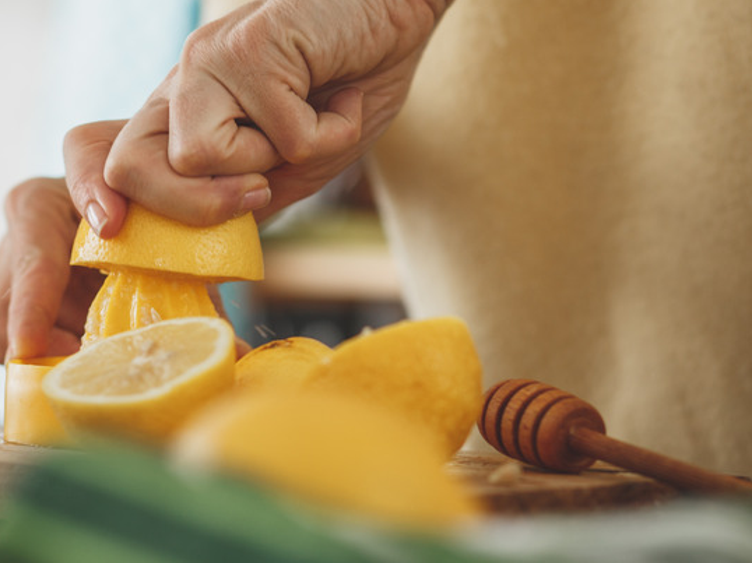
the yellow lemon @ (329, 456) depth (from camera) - 10.4 inches.
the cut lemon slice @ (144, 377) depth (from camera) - 16.2 inches.
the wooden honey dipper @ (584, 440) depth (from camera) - 17.3 inches.
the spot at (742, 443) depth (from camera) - 25.3 inches.
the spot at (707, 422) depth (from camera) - 25.8 inches.
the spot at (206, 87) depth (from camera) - 20.2 inches.
